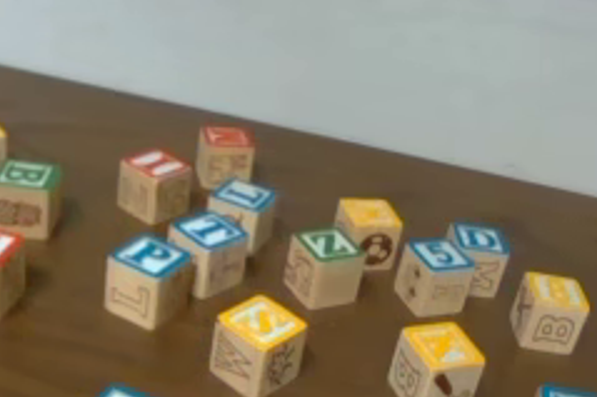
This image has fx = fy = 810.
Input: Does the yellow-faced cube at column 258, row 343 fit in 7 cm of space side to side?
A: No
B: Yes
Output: B
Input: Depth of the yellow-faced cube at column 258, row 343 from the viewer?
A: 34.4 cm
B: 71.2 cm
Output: A
